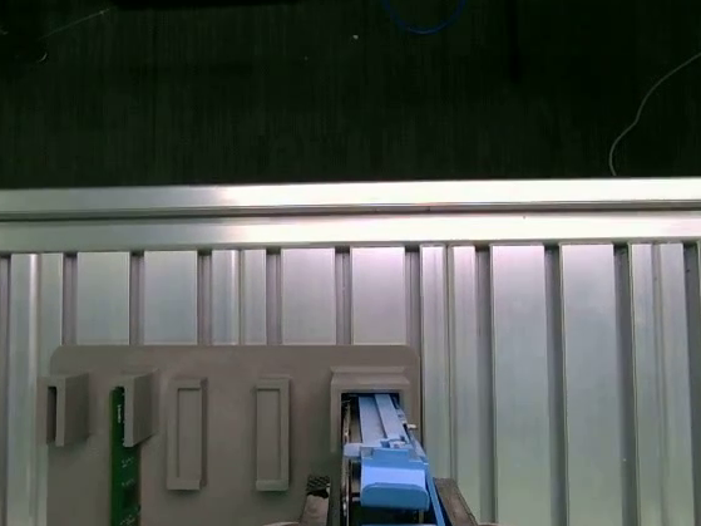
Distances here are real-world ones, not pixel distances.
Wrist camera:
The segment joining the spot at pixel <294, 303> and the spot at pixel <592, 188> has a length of 18 centimeters.
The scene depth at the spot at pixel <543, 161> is 114 centimeters.
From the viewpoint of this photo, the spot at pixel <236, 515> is 26 centimeters away.
